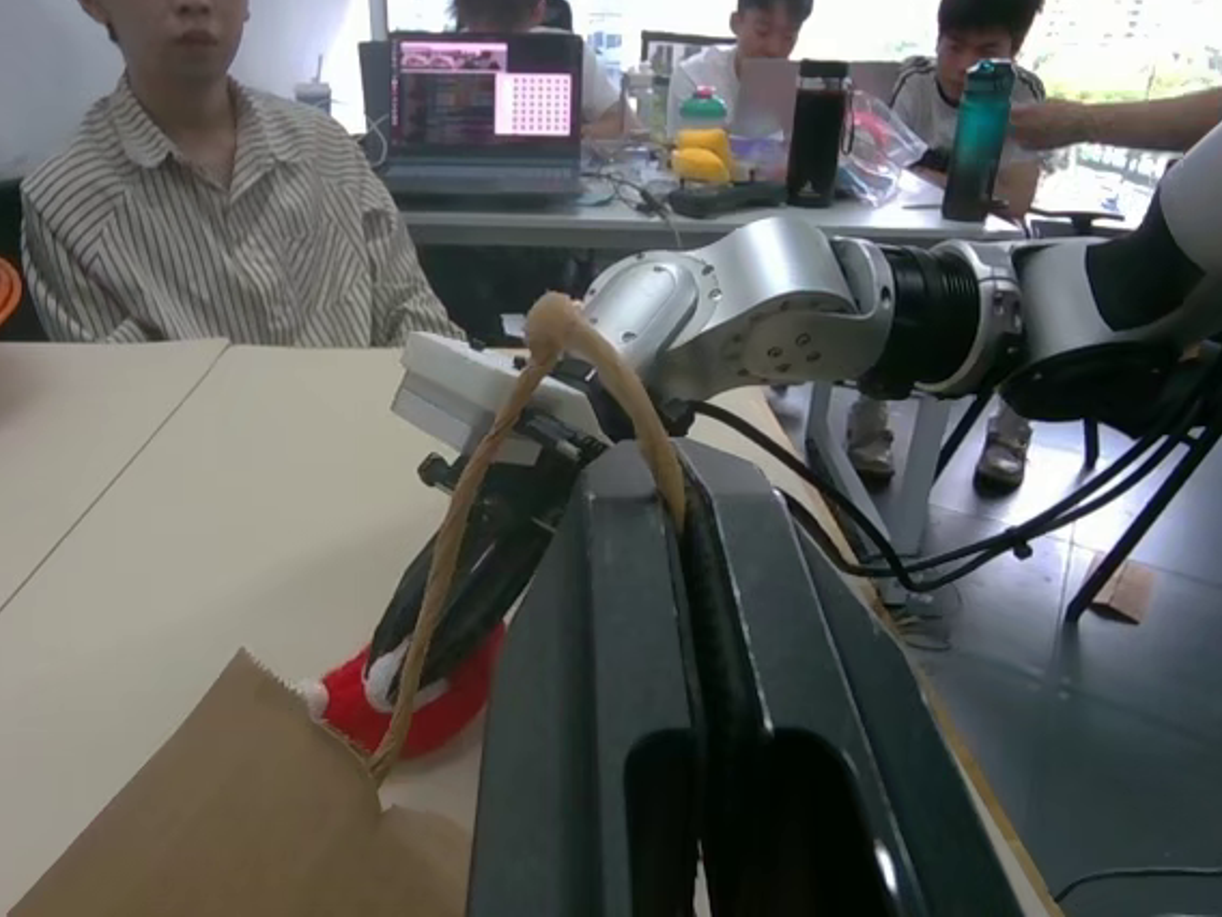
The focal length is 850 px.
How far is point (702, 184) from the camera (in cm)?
131.5
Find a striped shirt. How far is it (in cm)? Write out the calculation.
Pixel: (293, 255)
Endpoints: (24, 209), (398, 217)
Size in pixels = sqrt((398 - 24)^2 + (217 - 209)^2) = 374 px
Actual size: about 41.2 cm
Distance from the camera = focal length * actual size / size in pixels = 850 * 41.2 / 374 = 93.6 cm
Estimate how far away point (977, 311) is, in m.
0.363
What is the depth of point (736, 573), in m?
0.068
